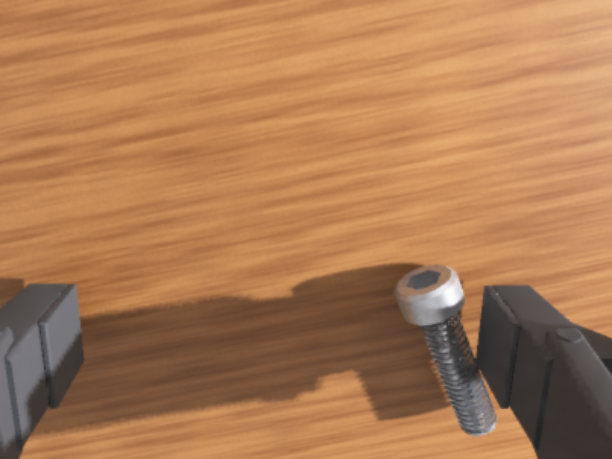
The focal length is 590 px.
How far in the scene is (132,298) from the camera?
150mm

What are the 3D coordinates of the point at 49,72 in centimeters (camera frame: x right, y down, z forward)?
(-5.8, -3.6, 13.1)

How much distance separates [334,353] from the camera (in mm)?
158

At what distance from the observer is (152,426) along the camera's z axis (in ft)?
0.54

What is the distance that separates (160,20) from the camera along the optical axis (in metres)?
0.13

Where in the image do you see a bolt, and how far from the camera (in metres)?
(448,342), 0.145 metres

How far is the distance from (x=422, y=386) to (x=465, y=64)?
0.278 ft

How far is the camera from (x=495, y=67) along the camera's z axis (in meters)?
0.13

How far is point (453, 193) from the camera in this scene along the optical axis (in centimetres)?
14.4

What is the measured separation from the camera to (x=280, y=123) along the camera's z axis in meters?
0.14

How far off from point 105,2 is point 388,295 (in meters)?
0.10

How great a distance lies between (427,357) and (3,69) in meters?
0.13

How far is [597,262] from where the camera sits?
152mm

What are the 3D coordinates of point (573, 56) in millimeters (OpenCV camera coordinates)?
(61, -39, 134)
